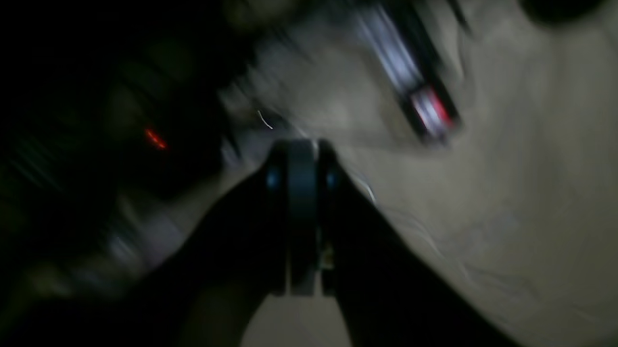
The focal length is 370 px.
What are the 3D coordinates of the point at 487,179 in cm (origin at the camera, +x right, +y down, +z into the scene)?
(12.1, 0.4, 25.2)

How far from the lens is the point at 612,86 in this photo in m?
0.23

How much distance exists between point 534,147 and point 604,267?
11.9cm

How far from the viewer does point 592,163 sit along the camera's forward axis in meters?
0.25

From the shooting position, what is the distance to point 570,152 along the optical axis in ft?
0.80

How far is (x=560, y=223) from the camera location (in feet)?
0.86

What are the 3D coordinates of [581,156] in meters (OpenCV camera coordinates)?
(0.180, -0.011, 0.245)

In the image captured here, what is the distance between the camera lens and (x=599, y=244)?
0.27 m

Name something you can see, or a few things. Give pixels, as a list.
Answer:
- red-lit power strip (410, 82)

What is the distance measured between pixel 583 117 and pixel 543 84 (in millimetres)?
36

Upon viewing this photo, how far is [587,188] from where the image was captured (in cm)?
25.5

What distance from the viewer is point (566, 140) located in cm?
24.1

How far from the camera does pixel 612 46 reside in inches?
9.16
